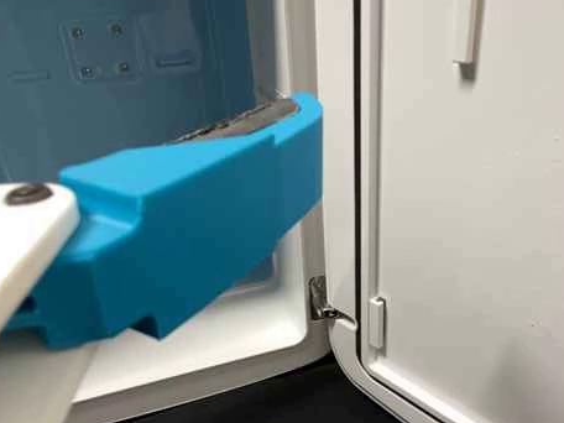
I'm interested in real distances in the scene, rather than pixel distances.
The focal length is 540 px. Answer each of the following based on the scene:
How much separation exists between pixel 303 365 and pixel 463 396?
0.403 ft

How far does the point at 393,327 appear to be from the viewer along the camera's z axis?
31.2 cm

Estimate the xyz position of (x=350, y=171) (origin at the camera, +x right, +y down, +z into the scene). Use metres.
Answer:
(0.037, -0.022, 0.289)

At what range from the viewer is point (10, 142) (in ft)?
1.521

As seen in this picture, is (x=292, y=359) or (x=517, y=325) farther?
(x=292, y=359)

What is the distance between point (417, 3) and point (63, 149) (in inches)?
13.87

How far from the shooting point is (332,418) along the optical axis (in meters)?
0.346

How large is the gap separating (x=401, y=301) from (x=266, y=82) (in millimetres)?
151

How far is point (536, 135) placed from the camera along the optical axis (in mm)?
210

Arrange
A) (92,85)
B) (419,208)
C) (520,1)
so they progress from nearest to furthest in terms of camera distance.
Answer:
(520,1)
(419,208)
(92,85)

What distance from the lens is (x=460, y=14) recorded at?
21.6cm

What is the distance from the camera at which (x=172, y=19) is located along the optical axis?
46.0 centimetres

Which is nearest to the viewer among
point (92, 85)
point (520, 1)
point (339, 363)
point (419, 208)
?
point (520, 1)

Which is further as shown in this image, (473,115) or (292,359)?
(292,359)

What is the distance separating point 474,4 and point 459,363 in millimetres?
177

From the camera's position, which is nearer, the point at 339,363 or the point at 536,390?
the point at 536,390

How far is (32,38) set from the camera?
0.440 m

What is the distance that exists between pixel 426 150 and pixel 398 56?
45 millimetres

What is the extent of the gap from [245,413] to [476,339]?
0.544 feet

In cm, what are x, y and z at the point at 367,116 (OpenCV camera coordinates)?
(4.3, -4.7, 26.9)

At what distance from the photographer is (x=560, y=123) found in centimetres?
20.1

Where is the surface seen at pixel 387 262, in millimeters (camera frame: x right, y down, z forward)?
(59, 29, 298)

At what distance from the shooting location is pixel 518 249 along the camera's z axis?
0.232 metres
